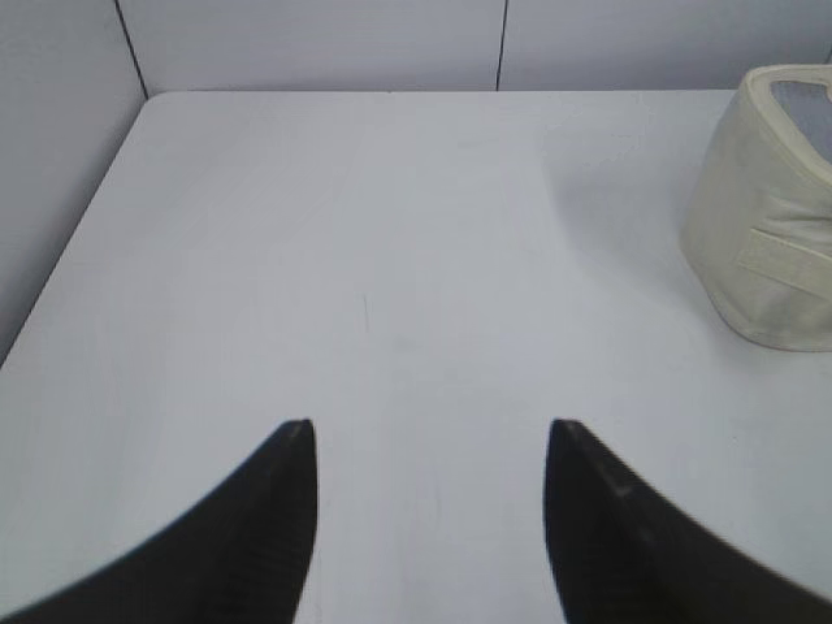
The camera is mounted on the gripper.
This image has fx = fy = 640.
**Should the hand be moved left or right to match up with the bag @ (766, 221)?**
right

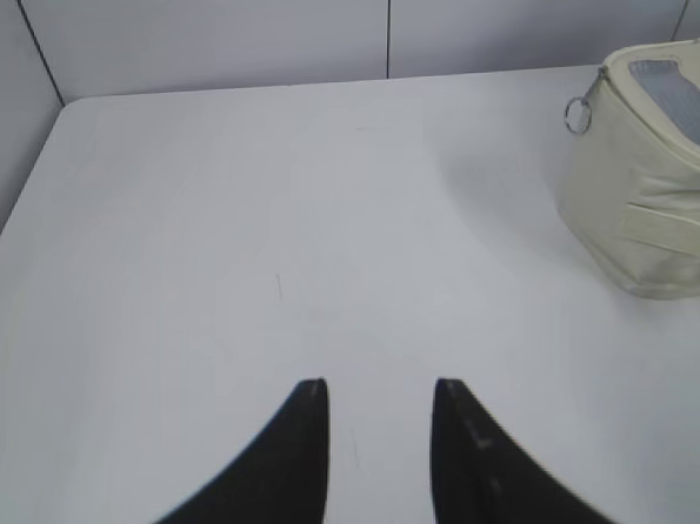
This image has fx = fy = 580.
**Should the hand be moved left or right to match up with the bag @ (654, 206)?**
right

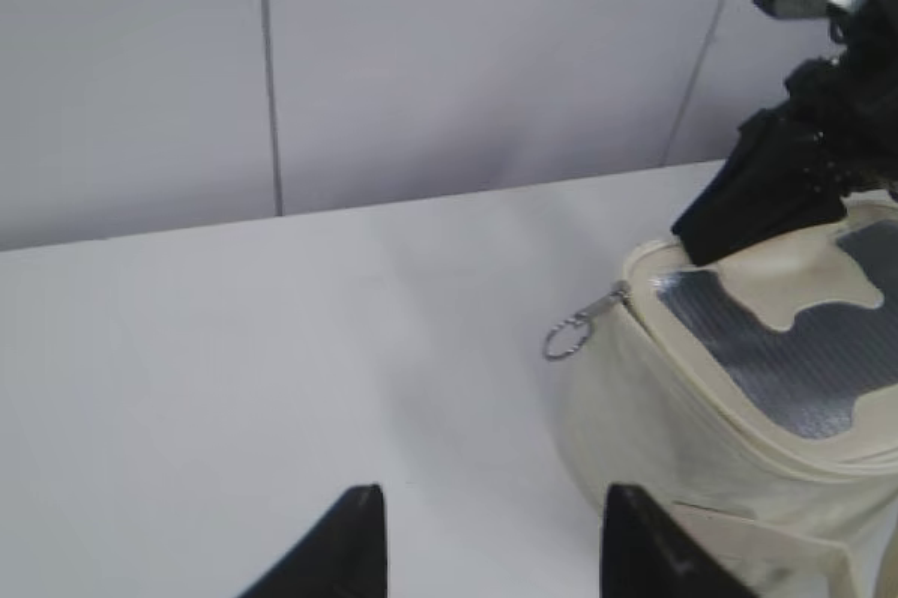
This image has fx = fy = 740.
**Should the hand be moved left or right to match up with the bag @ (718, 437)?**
right

